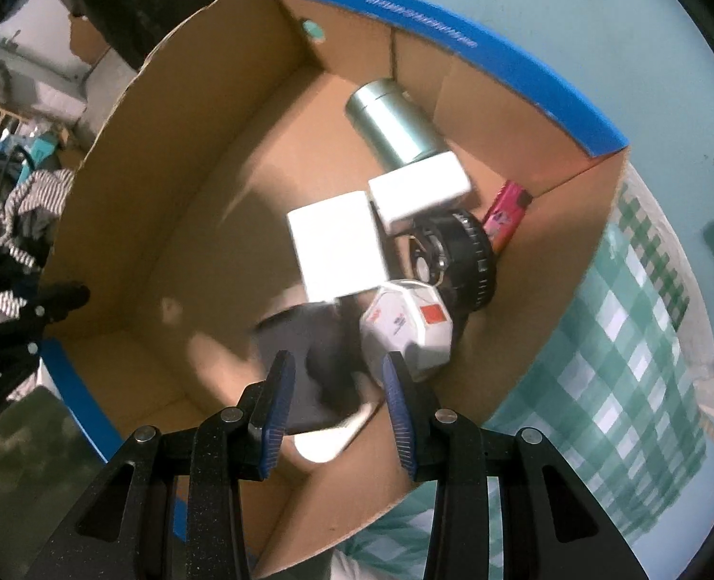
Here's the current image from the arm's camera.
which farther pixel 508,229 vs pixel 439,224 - Pixel 508,229.
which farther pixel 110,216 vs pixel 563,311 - Pixel 110,216.
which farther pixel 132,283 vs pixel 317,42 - Pixel 132,283.
